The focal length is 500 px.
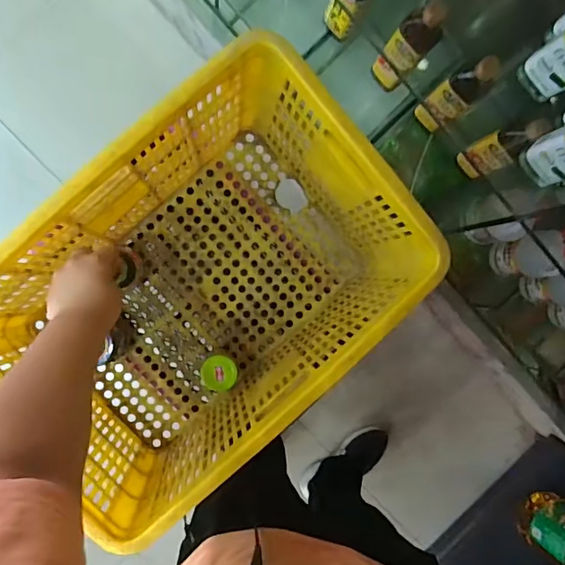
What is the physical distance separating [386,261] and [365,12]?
62.5cm

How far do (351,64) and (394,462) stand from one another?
1.080 m

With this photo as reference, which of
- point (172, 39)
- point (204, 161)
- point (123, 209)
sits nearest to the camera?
point (123, 209)

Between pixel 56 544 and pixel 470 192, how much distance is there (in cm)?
102.4

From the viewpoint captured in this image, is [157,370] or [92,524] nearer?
[92,524]

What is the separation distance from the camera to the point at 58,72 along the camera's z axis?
4.803 ft

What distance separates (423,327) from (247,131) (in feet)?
2.680

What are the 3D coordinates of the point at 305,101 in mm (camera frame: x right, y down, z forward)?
(28, -222, 642)

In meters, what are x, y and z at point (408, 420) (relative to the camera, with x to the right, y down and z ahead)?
(0.378, 0.417, 1.455)

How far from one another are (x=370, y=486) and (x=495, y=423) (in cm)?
41.6

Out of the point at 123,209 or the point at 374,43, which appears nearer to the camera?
the point at 123,209

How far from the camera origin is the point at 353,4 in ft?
2.910

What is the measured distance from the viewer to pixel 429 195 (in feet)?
3.872

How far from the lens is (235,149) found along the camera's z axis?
2.932 ft

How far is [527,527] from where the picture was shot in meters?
1.320

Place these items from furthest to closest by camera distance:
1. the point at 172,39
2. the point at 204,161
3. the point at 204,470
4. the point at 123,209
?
the point at 172,39 > the point at 204,161 > the point at 123,209 > the point at 204,470

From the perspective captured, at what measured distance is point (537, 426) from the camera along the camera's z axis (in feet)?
4.735

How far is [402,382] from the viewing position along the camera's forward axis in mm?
1461

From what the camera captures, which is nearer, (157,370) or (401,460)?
(157,370)

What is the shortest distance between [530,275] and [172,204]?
69.0 centimetres

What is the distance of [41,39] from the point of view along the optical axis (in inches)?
56.52

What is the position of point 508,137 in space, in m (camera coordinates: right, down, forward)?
(0.377, -0.237, 0.858)

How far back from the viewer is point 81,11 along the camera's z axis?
1396mm
